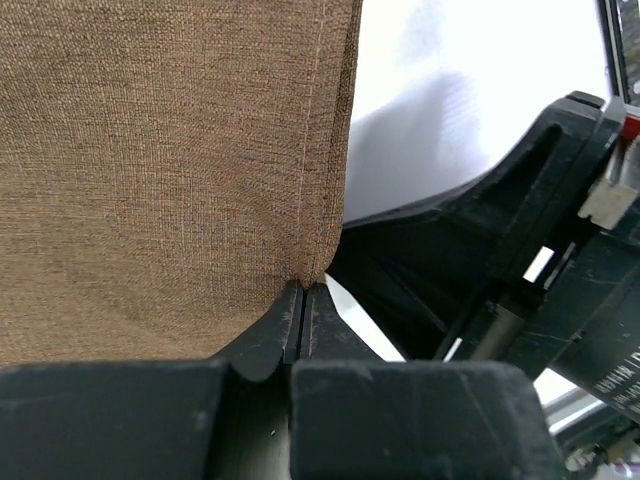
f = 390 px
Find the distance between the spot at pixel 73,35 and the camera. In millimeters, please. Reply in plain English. In this image, the depth of the spot at pixel 73,35 is roughly 125 mm.
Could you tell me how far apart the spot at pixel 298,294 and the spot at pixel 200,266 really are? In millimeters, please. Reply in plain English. The straight-line distance between the spot at pixel 298,294 and the spot at pixel 200,266 is 53 mm.
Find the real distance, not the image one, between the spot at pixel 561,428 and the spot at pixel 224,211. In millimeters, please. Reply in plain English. In the real scene, the spot at pixel 561,428 and the spot at pixel 224,211 are separated by 346 mm, point to point.
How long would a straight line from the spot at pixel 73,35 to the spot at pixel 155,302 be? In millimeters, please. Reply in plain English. The actual distance between the spot at pixel 73,35 and the spot at pixel 155,302 is close to 102 mm.
